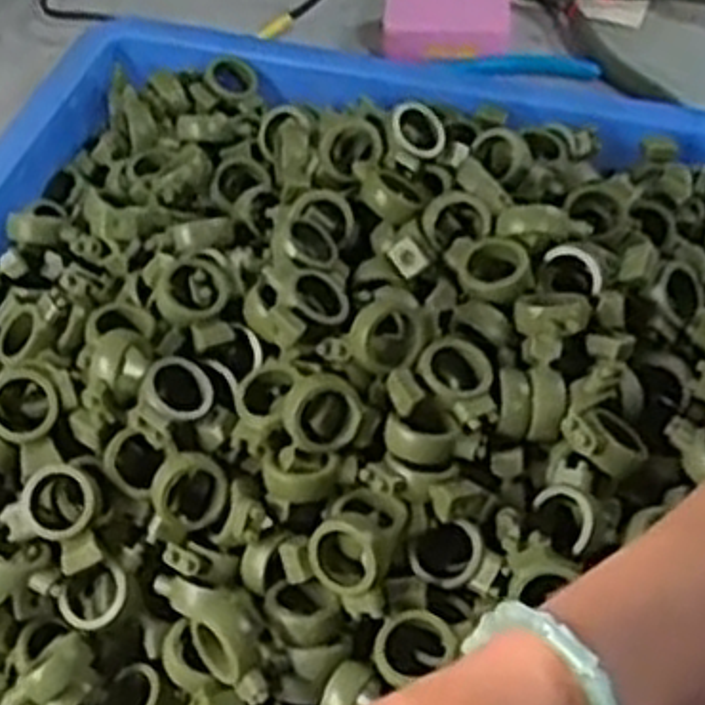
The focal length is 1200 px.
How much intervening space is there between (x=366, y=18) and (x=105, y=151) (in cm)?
26.7

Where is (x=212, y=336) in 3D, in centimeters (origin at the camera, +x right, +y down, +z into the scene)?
(-5.2, -0.6, 44.2)

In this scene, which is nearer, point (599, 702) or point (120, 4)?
point (599, 702)

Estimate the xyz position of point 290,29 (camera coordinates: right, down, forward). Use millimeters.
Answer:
(-39, -198, 748)

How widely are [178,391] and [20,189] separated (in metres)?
0.16

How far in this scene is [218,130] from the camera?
0.54 m

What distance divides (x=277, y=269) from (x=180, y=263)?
0.123ft

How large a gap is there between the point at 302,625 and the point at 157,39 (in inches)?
13.53

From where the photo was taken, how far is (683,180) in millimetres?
525

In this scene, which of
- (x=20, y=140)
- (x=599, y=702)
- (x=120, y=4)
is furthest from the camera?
(x=120, y=4)

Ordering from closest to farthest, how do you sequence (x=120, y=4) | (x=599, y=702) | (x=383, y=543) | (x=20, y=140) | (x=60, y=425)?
(x=599, y=702) < (x=383, y=543) < (x=60, y=425) < (x=20, y=140) < (x=120, y=4)

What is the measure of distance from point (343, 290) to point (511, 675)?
0.22 m

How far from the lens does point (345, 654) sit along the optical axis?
15.65 inches

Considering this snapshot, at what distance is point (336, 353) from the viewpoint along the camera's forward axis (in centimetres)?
43.5

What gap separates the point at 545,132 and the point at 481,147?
4.8cm

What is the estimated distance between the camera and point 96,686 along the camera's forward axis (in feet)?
1.36

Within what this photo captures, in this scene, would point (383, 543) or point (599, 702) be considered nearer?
point (599, 702)

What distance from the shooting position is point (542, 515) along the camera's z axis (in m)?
0.42

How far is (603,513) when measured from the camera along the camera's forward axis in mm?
420

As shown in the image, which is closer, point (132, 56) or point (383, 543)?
point (383, 543)

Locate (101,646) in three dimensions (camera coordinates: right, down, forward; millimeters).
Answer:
(-88, 103, 414)

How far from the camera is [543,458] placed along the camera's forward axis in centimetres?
43.2

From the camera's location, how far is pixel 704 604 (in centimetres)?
30.1
